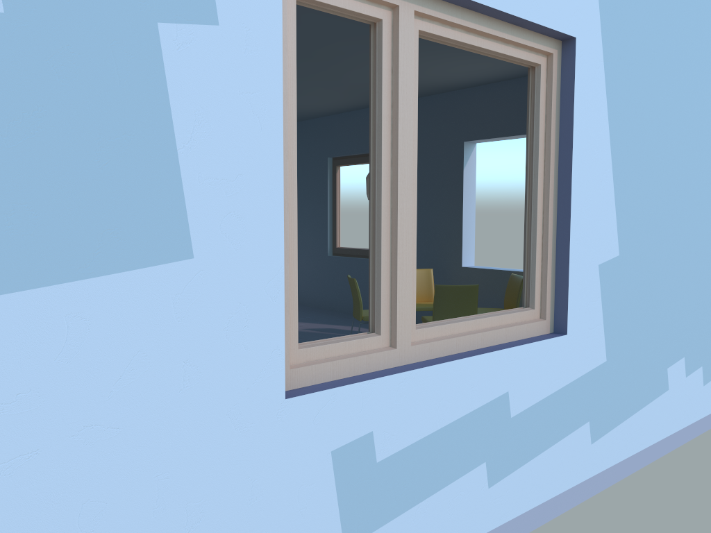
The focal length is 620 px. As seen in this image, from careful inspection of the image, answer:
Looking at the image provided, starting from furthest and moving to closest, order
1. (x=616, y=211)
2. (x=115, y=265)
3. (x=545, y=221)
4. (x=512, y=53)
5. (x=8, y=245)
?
(x=616, y=211) → (x=545, y=221) → (x=512, y=53) → (x=115, y=265) → (x=8, y=245)

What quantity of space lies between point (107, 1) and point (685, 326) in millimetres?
3377

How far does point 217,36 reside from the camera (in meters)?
1.53

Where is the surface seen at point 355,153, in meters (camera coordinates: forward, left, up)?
(7.48, 0.00, 1.38)

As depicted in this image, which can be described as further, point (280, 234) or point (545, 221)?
point (545, 221)

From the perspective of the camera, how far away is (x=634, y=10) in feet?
9.50

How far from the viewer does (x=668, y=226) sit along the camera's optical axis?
3.29 m

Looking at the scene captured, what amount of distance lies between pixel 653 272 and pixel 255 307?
7.82 feet

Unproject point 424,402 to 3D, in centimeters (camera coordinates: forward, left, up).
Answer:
(211, -24, -47)

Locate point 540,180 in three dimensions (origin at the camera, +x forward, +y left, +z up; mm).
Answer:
(2641, -794, 371)

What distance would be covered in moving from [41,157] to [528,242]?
6.53 feet

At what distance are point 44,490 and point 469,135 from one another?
214 inches

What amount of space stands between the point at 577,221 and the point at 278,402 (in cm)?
163

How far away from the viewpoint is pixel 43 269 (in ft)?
4.29

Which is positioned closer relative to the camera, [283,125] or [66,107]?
[66,107]

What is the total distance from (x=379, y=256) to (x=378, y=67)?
0.62m

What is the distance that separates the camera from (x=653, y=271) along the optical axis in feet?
10.5

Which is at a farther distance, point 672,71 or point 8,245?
point 672,71

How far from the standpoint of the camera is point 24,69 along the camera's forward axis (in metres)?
1.26

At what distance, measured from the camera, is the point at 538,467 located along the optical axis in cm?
261

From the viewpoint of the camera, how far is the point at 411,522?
6.92 ft

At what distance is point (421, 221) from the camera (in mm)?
6698

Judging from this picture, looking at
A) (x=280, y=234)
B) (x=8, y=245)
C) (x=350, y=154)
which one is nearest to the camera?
(x=8, y=245)
